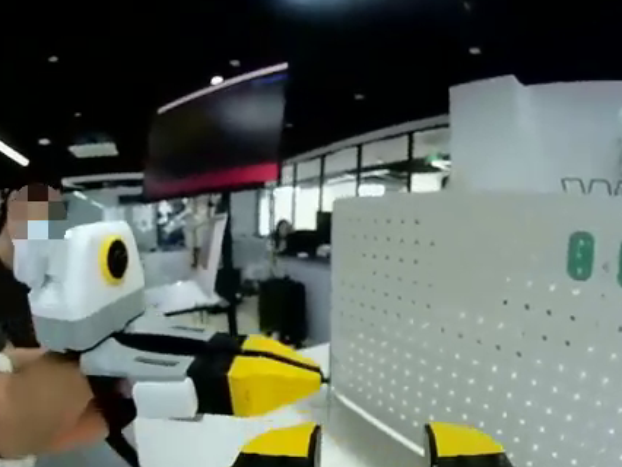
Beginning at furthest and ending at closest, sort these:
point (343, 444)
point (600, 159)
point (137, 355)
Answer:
1. point (600, 159)
2. point (343, 444)
3. point (137, 355)

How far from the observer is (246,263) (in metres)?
5.094

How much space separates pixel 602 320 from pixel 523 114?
9.216ft

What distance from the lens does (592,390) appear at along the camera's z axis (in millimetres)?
166

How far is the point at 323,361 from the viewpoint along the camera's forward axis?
2.282 feet

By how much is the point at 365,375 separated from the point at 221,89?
0.855 m

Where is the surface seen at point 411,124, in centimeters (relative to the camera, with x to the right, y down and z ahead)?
(128.0, -151.7, 387.5)

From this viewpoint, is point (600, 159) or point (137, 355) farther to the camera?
point (600, 159)

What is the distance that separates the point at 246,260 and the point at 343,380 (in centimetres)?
477.4

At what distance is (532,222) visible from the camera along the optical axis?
0.240 metres

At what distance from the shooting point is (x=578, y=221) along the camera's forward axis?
0.198m

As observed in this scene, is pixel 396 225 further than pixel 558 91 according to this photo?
No

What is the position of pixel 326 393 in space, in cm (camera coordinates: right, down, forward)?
(2.1, 31.0, 54.8)

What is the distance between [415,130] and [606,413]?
414.8cm

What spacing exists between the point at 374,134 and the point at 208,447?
15.149ft

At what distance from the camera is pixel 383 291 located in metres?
0.426

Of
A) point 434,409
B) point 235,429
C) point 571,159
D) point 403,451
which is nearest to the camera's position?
point 434,409

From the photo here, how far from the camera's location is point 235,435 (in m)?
0.415

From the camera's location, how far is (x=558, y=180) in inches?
77.11

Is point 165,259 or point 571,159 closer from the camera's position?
point 571,159

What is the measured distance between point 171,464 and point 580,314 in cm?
54.5

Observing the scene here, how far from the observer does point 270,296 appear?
2834 millimetres

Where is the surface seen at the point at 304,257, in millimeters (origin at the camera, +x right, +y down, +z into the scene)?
(-61, 220, 2846)
